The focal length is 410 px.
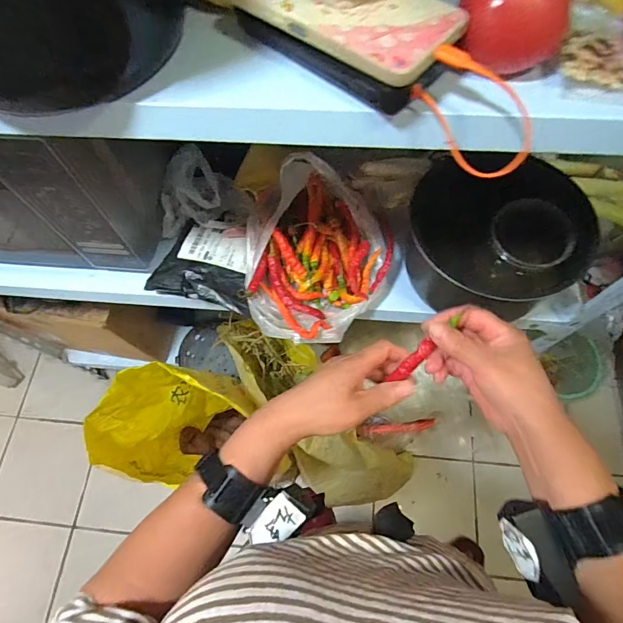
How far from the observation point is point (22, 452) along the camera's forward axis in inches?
52.88

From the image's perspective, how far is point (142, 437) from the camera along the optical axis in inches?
32.76

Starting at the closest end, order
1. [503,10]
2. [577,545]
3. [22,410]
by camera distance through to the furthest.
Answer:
[503,10] < [577,545] < [22,410]

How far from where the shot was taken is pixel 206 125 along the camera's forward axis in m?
0.33

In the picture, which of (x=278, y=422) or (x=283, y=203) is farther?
(x=283, y=203)

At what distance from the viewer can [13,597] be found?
1.17m

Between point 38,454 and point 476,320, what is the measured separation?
4.892 ft

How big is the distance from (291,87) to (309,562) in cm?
34.3

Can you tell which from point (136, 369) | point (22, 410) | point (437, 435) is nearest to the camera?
point (136, 369)

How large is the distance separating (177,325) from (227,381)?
301mm

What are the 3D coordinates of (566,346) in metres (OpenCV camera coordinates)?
(0.747, 0.103, 1.188)

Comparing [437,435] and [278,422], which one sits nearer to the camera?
[278,422]

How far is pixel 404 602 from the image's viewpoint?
0.24 metres

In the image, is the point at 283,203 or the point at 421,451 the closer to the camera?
the point at 283,203

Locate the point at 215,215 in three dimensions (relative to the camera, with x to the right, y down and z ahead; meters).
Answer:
(-0.163, -0.162, 0.687)

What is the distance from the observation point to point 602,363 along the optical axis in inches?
45.20

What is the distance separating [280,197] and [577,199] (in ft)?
1.32

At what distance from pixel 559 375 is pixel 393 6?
1236 mm

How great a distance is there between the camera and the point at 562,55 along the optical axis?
0.28 m

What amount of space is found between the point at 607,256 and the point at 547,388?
93.0 centimetres

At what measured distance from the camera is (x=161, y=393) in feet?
2.81

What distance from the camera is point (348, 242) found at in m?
0.64

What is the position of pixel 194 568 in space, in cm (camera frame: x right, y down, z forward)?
(-8.7, 19.1, 30.1)
